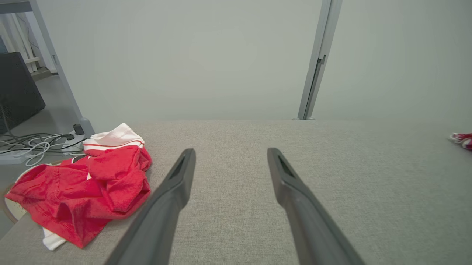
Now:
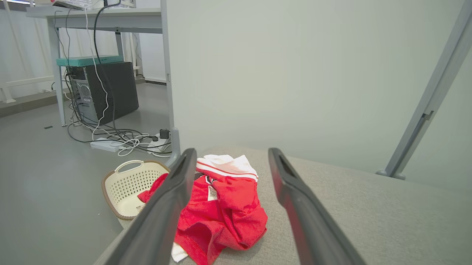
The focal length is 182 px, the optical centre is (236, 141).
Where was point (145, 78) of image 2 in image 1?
[50, 70]
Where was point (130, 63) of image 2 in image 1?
[18, 53]
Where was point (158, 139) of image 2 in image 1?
[74, 136]
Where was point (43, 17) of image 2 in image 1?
out of view
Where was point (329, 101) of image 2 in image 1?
[236, 60]
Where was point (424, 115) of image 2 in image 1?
[319, 60]
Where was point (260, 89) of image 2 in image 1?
[166, 56]
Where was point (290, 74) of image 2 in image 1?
[192, 36]
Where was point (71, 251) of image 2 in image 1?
out of view
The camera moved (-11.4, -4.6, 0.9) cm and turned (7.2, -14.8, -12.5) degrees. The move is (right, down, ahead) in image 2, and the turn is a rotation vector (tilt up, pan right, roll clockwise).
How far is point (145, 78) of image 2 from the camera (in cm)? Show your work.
Match in image 1: (50, 70)
Lens distortion: too large to triangulate
Depth by eye ≈ 332.3 cm
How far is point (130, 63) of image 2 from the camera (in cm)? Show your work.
Match in image 1: (18, 53)
Lens distortion: too large to triangulate
Depth by eye ≈ 166.3 cm
